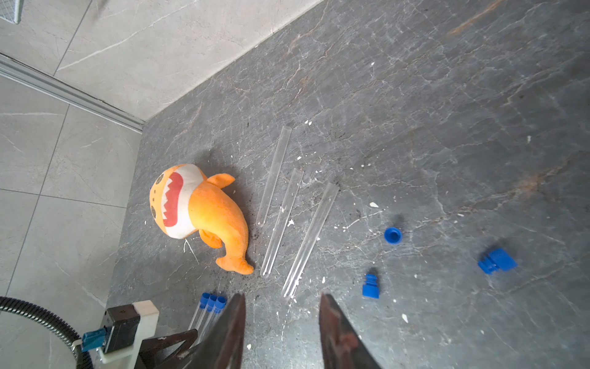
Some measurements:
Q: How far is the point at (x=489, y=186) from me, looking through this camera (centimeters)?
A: That's 18.2 cm.
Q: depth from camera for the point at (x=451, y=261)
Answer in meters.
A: About 0.185 m.
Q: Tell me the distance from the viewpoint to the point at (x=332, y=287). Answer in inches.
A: 9.4 in from the camera.
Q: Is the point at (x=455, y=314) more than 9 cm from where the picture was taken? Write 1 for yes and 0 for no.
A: 1
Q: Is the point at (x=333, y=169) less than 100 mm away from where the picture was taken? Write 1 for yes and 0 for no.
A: 0
